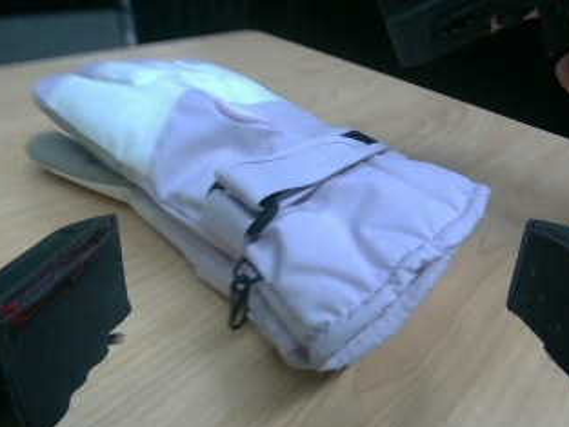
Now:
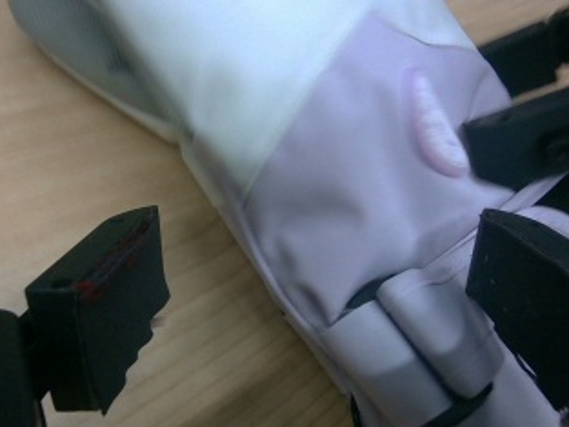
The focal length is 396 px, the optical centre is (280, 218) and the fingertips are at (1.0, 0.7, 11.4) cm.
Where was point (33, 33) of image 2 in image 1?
[40, 161]
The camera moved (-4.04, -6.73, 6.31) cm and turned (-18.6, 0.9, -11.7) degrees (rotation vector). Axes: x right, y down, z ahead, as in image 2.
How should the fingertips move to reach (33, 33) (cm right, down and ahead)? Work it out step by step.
In image 1: (40, 161)
Lens distortion: small
Without the rotation = (40, 161) rotated by (18.6, -0.9, 11.7) degrees = (32, -41)
Shift in y = -41 - 33 = -74 px
Pixels from centre = -41 - 218 = -259 px
Depth = (focal length * move down - pixels from centre * move ahead) / shift = (396 * (-6.73) - (-259) * 6.31) / (-74) = (-2665.08 - (-1634.29)) / (-74) = -1030.79 / (-74) = 13.9 cm
Right of the camera ≈ -8.8 cm
Down from the camera ≈ -6.6 cm
From the fingertips = (right, down, depth) - fingertips = (-8.8, -6.6, 13.9) - (1.0, 0.7, 11.4) = (-9.8, -7.3, 2.5) cm
Would the fingertips close on that exact spot? no
